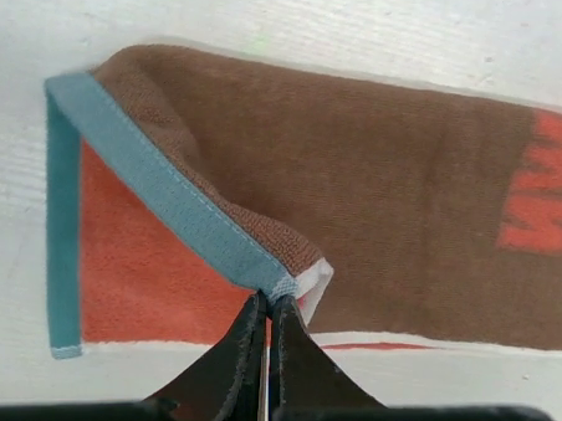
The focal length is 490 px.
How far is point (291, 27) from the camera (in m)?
0.19
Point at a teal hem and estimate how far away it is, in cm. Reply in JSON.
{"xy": [62, 135], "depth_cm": 19.1}
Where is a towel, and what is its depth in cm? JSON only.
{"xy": [427, 216], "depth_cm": 22.2}
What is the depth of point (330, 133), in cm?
20.3
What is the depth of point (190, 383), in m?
0.08
